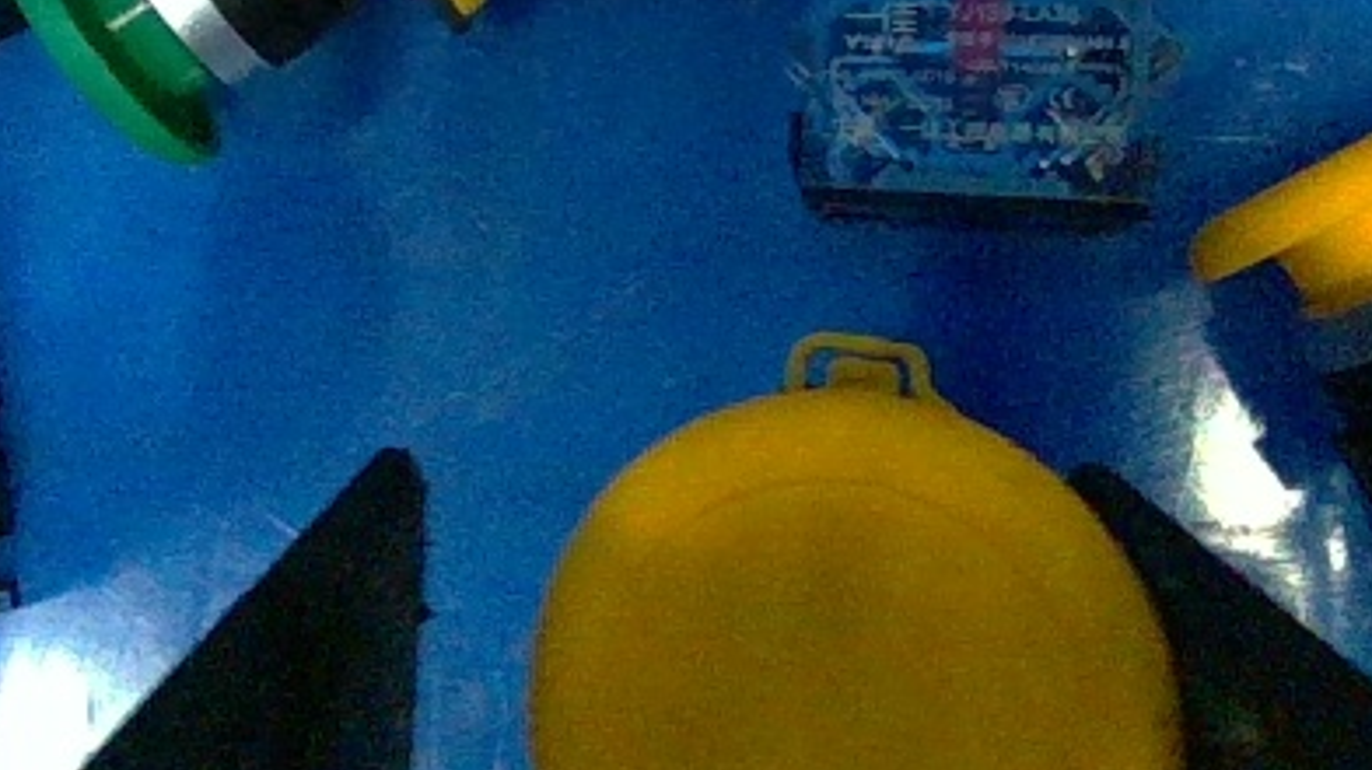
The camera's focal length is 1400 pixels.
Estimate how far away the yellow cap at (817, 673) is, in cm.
8.4
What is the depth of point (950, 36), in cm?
13.9
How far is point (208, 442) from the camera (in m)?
0.18
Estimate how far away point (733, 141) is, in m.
0.17
